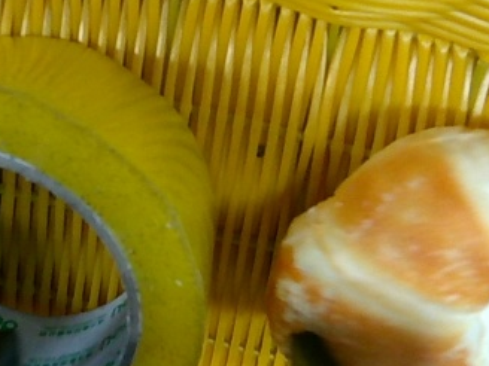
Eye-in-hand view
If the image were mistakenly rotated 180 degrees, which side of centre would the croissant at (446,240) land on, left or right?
Left.
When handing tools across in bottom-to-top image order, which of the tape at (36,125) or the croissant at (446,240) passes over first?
The croissant.
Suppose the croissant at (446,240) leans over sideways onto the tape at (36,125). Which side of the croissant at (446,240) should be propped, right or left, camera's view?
Left.
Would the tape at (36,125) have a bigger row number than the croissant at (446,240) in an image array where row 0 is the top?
No.
